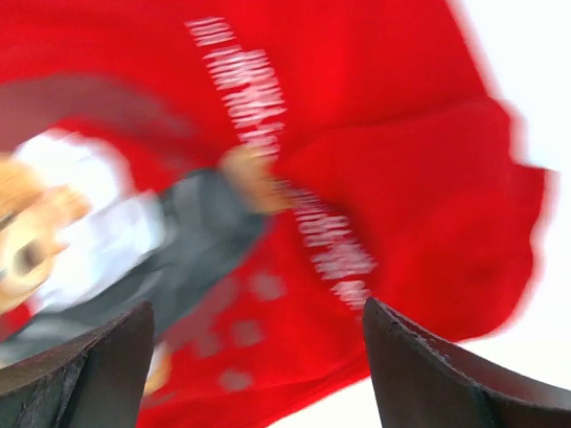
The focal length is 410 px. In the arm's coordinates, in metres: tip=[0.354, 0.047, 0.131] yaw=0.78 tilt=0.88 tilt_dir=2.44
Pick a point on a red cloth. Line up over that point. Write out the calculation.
Red cloth: pixel (375, 114)
Spot straight below the gripper: (280, 285)
Offset right in the image ≈ 0.058 m
Offset up in the image ≈ 0.106 m
Image right, in the arm's axes = (cos(yaw), sin(yaw)) = (cos(0.78), sin(0.78)) = (0.711, 0.703)
Image up, in the arm's axes = (-sin(yaw), cos(yaw)) = (-0.703, 0.711)
Move = offset right × image right + offset up × image up = 0.058 × (0.711, 0.703) + 0.106 × (-0.703, 0.711) = (-0.033, 0.116) m
Target = tip + move = (0.354, 0.047) + (-0.033, 0.116) = (0.321, 0.163) m
Distance to move = √((-0.033)² + 0.116²) = 0.121 m
Lined up before moving (within 0.02 m)? 0.121 ≥ 0.02, so no
